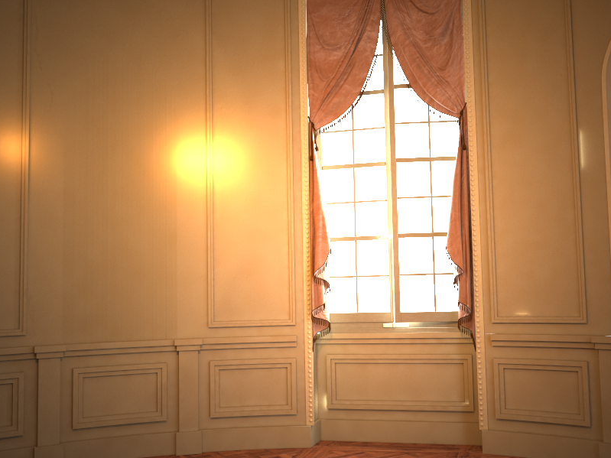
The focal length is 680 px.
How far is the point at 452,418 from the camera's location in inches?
211

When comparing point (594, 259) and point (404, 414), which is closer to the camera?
point (594, 259)

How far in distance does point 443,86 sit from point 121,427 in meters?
3.64

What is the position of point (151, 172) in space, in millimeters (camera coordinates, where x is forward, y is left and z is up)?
(5498, 1230, 451)

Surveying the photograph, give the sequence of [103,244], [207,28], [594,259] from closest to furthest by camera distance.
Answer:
[594,259] < [103,244] < [207,28]

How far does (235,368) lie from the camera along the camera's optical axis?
545 centimetres

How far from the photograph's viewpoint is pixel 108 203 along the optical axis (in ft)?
17.6

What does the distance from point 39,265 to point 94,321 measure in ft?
1.89

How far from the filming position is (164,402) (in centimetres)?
532

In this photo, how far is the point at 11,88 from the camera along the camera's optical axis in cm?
514

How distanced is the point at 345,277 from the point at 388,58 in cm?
187

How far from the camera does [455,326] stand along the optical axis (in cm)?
540

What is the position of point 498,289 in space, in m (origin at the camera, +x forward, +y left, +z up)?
(5.04, -1.45, -0.46)

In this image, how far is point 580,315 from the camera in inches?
184

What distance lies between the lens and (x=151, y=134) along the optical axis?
5.53 m

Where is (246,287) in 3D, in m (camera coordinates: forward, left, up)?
(5.53, 0.48, -0.47)

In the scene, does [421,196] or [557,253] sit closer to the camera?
[557,253]

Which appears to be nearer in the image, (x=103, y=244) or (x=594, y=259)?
(x=594, y=259)

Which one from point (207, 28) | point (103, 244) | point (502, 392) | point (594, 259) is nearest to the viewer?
point (594, 259)

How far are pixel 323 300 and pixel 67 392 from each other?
6.67 feet

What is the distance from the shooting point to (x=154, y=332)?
539cm

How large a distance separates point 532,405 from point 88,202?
144 inches

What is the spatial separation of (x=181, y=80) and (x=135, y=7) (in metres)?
0.68
